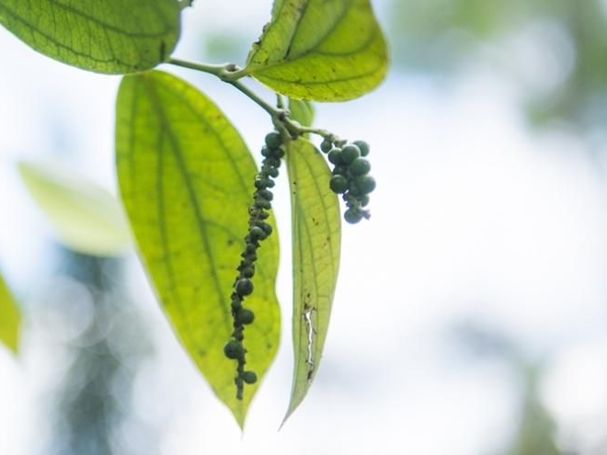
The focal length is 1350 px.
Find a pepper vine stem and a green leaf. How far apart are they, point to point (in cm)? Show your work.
Pepper vine stem: at (272, 110), depth ~ 45.6 cm
Green leaf: at (194, 222), depth ~ 50.0 cm
Gap across the image ~ 4.7 cm
Depth gap = 50.0 - 45.6 = 4.4 cm
Total distance = sqrt(gap across the image**2 + depth gap**2) = sqrt(4.7**2 + 4.4**2) = 6.4 cm
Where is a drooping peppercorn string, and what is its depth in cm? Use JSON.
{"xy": [251, 256], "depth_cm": 43.4}
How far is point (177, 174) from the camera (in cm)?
49.9
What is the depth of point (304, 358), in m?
0.443
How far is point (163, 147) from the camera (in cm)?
50.3
